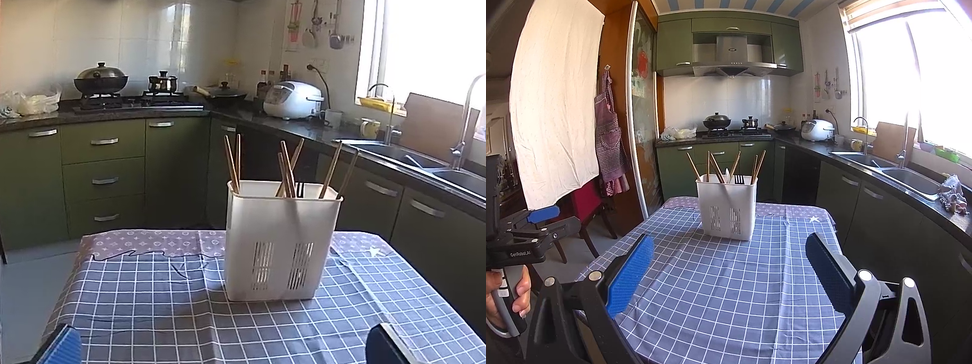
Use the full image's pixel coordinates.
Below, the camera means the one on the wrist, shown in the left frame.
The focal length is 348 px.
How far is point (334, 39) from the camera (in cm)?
170.1
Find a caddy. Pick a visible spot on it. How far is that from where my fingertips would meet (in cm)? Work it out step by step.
Where the fingertips would meet: at (221, 322), depth ≈ 13.1 cm
Caddy: at (282, 241), depth ≈ 43.8 cm
Forward = object depth - fingertip depth = 43.8 - 13.1 = 30.7 cm
Right of the fingertips ≈ 7.7 cm
Down from the fingertips ≈ -2.3 cm
Total distance = √(forward² + right² + down²) = √(30.7² + 7.7² + (-2.3)²) = 31.7 cm
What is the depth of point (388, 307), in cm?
47.8
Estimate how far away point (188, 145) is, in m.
1.970
